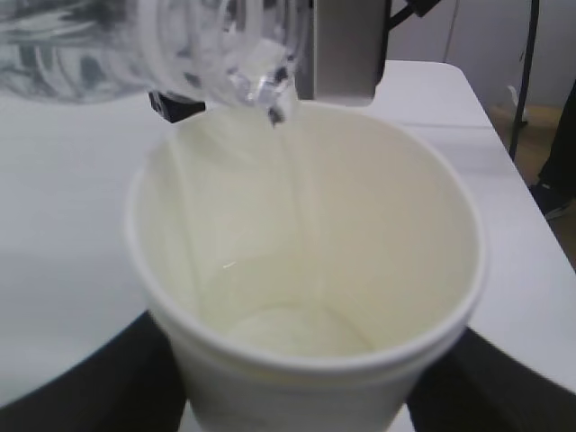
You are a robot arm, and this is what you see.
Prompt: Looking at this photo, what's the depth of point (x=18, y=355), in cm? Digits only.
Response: 21.1

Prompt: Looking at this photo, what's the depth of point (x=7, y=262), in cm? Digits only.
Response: 26.1

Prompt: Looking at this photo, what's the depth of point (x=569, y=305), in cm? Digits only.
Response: 23.8

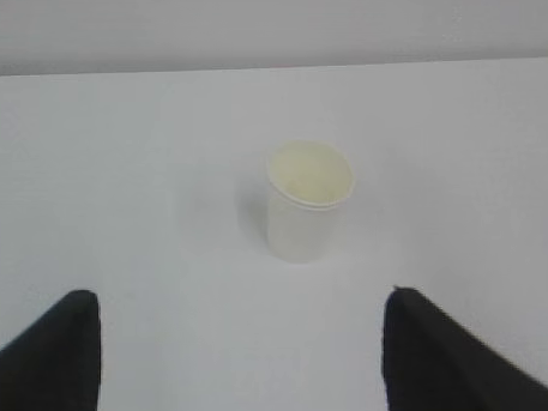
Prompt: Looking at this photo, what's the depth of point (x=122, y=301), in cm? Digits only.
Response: 45.2

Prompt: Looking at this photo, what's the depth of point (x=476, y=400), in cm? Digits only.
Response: 8.5

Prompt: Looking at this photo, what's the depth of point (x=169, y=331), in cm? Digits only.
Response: 44.0

